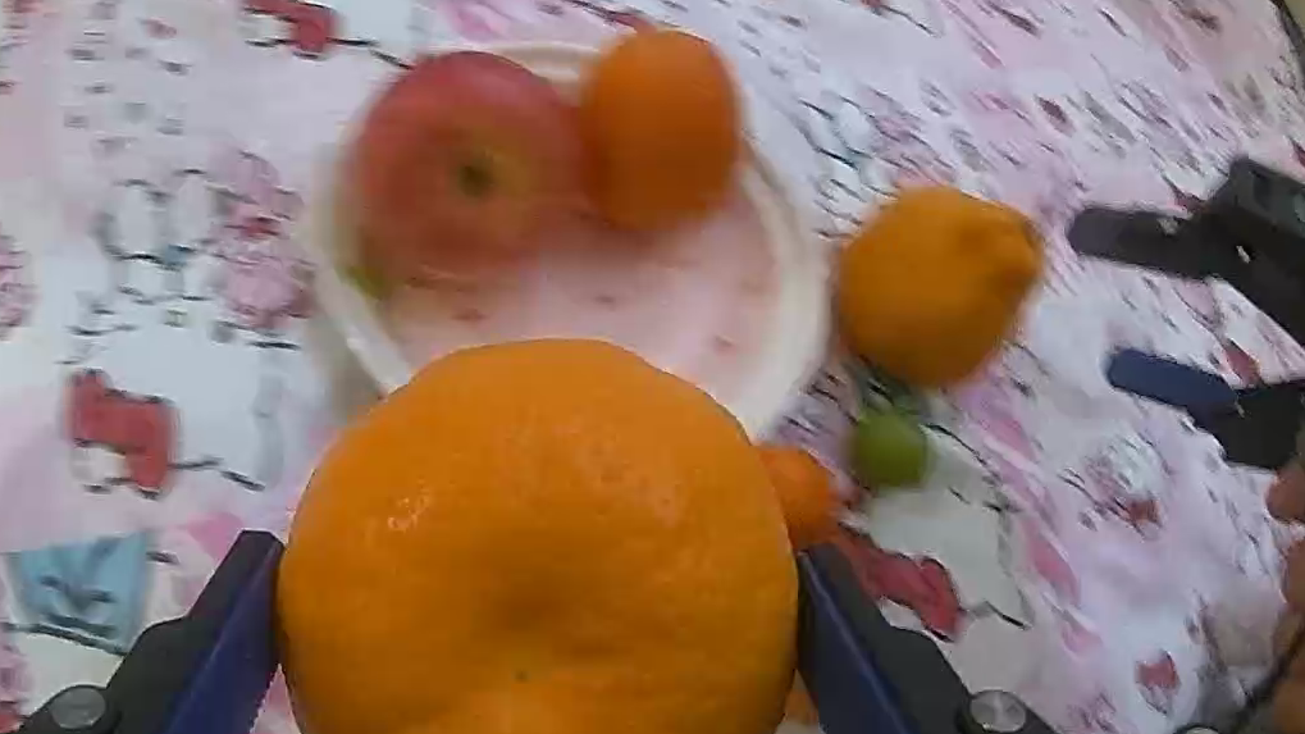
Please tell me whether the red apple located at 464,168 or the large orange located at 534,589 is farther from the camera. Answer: The red apple.
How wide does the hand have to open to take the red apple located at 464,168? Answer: 8.0 centimetres.
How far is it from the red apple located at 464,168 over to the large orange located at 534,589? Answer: 17.9 centimetres.
